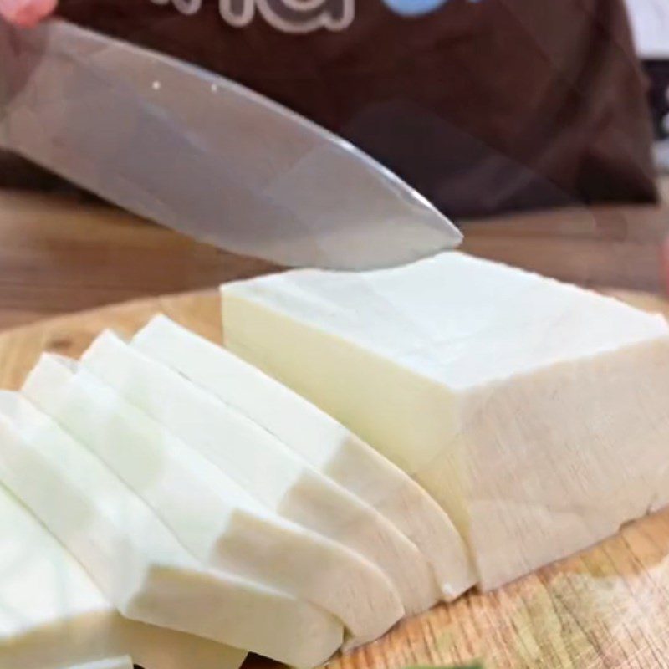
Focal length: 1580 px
Based on the photo, the length of the cut slice at column 210, row 500 is estimated at 9 centimeters.
The cut slice at column 210, row 500 lies at roughly 30 centimeters from the camera.
